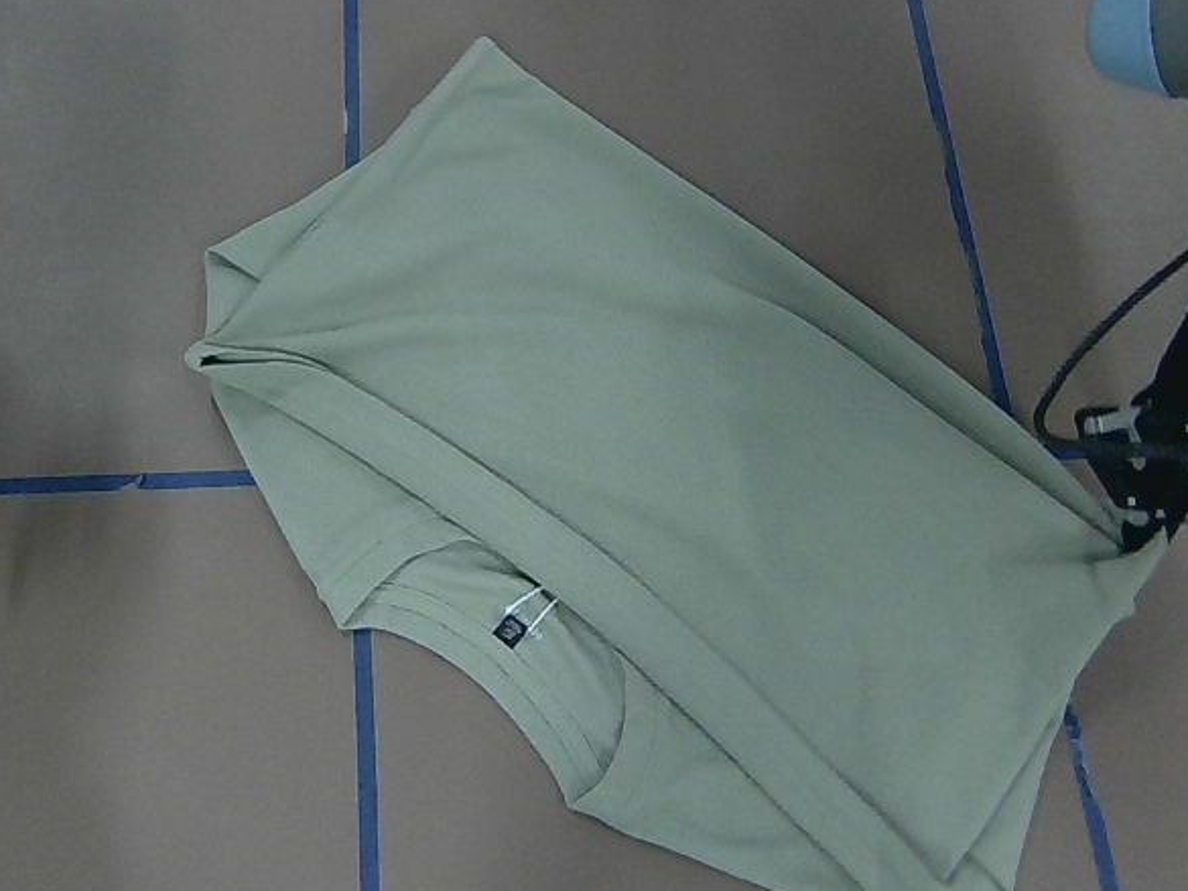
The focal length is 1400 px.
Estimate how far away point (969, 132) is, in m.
0.963
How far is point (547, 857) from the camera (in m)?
0.752
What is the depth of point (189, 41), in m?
0.960
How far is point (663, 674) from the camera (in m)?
0.782
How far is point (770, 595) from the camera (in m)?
0.805
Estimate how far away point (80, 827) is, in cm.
75.1
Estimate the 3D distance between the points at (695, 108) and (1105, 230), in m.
0.280
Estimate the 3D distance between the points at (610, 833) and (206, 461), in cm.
31.0
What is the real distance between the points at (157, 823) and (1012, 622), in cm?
48.7
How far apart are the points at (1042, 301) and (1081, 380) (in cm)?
5.7
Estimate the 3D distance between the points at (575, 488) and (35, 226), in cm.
37.9
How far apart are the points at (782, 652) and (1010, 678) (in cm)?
12.6
